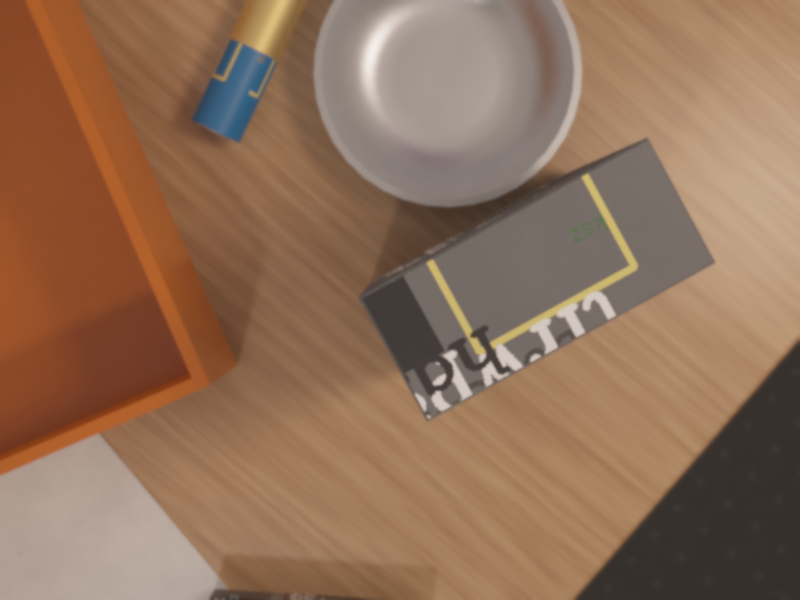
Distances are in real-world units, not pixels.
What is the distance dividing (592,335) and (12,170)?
0.24 m

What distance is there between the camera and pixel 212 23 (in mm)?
510

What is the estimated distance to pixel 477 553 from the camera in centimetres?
51.9

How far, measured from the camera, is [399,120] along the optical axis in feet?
1.67

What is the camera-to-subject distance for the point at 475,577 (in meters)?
0.52

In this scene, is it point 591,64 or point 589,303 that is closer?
point 589,303

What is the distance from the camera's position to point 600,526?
1.701 feet

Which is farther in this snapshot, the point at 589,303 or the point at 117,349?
the point at 117,349

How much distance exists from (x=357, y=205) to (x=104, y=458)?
146 millimetres

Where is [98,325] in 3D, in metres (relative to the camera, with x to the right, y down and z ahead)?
(-0.122, 0.010, 0.511)

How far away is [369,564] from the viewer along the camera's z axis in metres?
0.52

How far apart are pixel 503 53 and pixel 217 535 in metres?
0.23

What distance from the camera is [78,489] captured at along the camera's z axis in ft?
1.69

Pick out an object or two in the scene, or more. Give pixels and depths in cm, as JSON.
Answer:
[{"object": "bowl", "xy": [447, 92], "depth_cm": 50.7}]

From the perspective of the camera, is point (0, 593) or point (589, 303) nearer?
point (589, 303)

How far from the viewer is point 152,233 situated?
0.45 m

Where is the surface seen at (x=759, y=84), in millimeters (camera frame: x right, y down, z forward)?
(145, -87, 511)

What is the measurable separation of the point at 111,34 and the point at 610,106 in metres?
0.20
